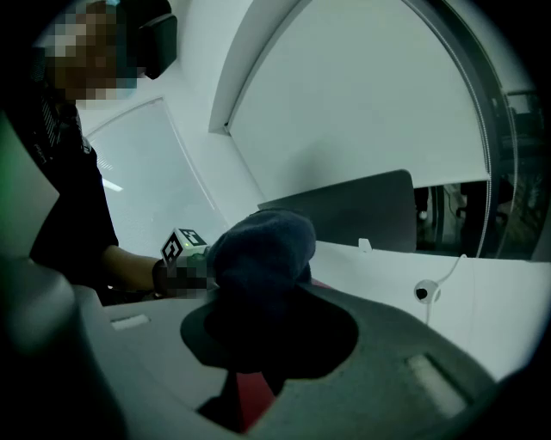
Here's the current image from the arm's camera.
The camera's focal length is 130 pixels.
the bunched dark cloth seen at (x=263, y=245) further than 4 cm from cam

Yes

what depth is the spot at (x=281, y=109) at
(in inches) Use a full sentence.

Measured from the camera, the spot at (x=281, y=109) is 19.0 in away.

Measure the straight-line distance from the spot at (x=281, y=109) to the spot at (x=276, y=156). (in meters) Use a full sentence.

From the spot at (x=281, y=109) to the spot at (x=276, y=156) it is 0.241 m.

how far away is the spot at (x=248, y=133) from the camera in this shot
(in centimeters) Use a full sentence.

In camera coordinates, the spot at (x=248, y=133) has a depth of 73.5 cm.

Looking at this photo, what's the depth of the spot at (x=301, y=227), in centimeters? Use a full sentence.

The spot at (x=301, y=227) is at a depth of 10.0 cm.

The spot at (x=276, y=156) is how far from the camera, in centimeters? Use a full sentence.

From where the picture was taken, the spot at (x=276, y=156) is about 67.0 cm away.

